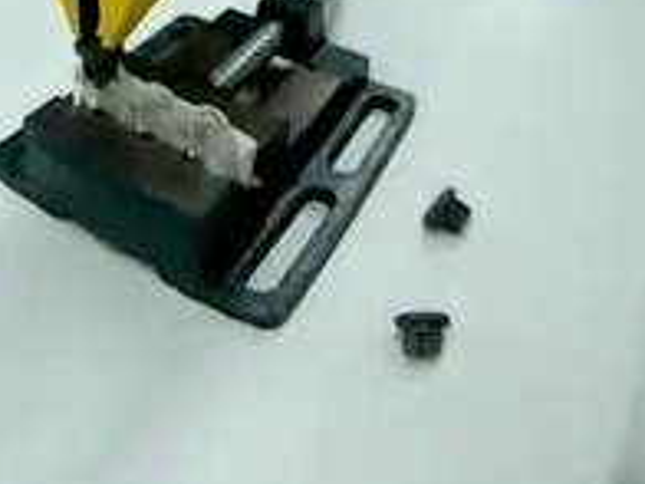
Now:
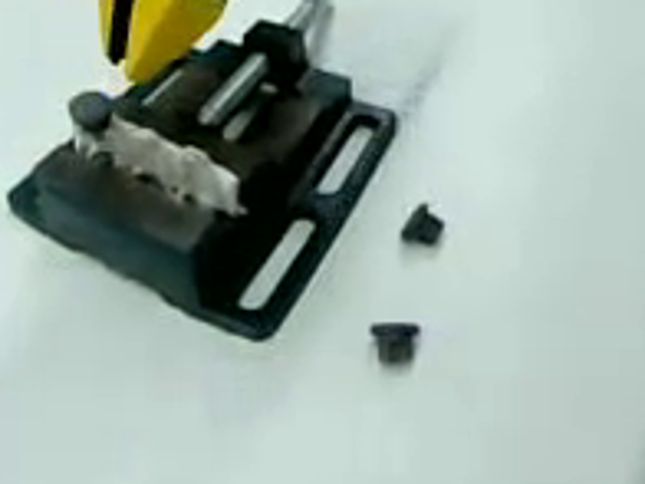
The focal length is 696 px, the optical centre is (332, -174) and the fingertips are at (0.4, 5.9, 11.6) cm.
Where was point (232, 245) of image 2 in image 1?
[241, 220]
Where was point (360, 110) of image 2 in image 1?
[377, 91]
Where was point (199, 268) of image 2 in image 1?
[204, 242]
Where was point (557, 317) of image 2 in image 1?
[587, 311]
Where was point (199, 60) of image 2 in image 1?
[205, 27]
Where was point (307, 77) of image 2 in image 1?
[324, 52]
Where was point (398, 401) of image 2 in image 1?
[419, 392]
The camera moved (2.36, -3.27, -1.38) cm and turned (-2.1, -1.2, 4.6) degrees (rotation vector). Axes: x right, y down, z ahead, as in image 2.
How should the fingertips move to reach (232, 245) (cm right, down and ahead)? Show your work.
Same point in image 1: (241, 220)
Lens distortion: too large to triangulate
Estimated depth: about 23.9 cm
Right of the camera: about -4.0 cm
Down from the camera: about 16.7 cm
From the fingertips = (right, down, depth) - fingertips = (-4.0, 16.7, 23.9) - (0.4, 5.9, 11.6) = (-4.4, 10.8, 12.3) cm
Would the fingertips close on that exact spot? no
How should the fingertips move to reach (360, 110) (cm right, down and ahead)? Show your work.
Same point in image 1: (377, 91)
Lens distortion: too large to triangulate
Estimated depth: about 34.1 cm
Right of the camera: about 1.4 cm
Down from the camera: about 14.8 cm
From the fingertips = (right, down, depth) - fingertips = (1.4, 14.8, 34.1) - (0.4, 5.9, 11.6) = (1.0, 8.9, 22.5) cm
Would the fingertips close on that exact spot? no
